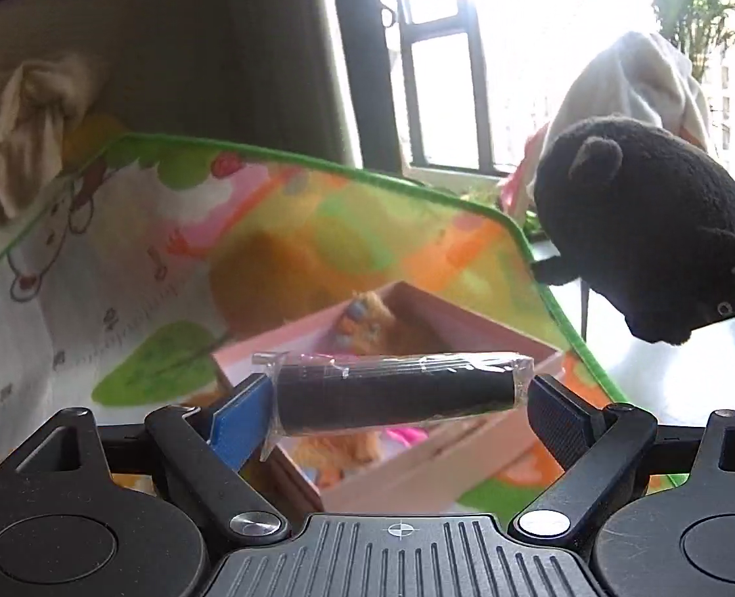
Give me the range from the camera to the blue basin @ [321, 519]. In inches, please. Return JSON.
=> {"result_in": null}
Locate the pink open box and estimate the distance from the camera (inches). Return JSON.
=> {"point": [462, 317], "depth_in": 16.0}
